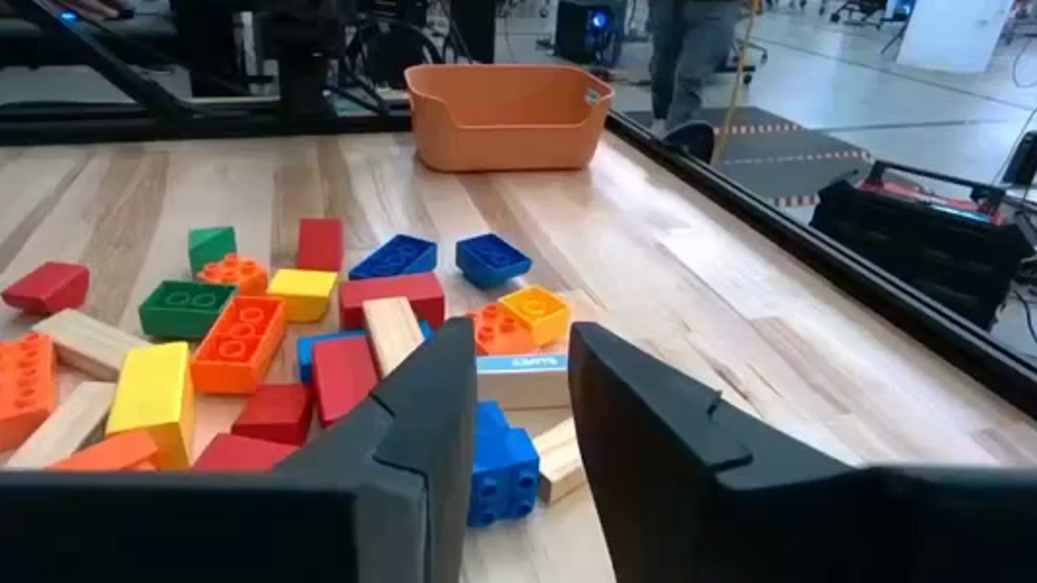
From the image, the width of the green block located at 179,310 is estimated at 45 mm.
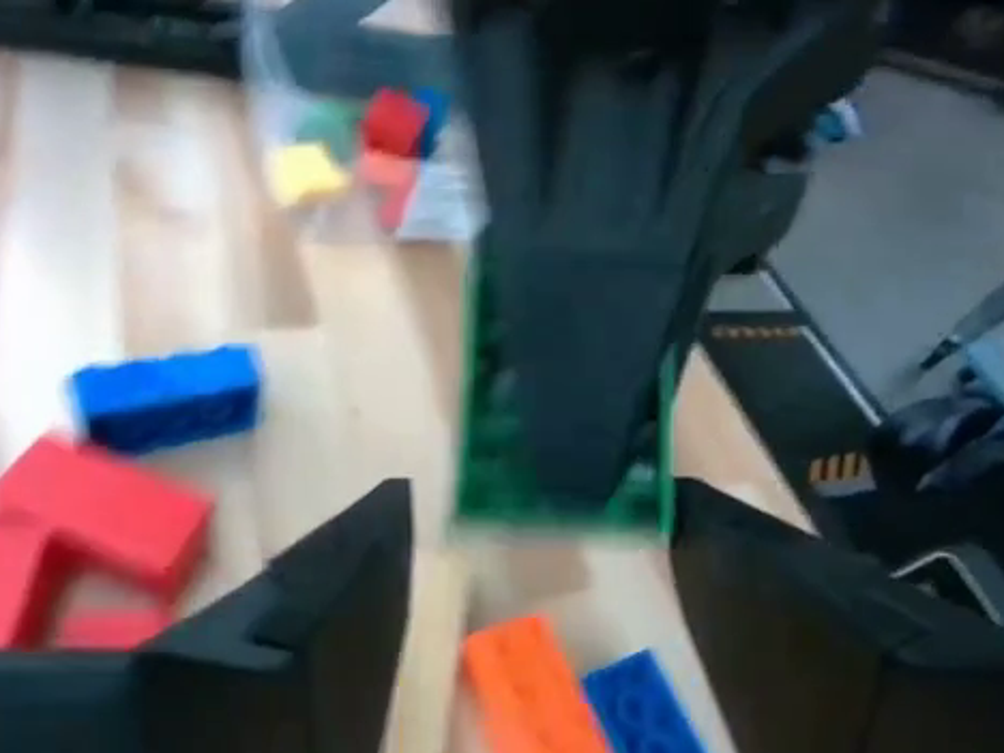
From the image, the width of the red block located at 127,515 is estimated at 32 mm.
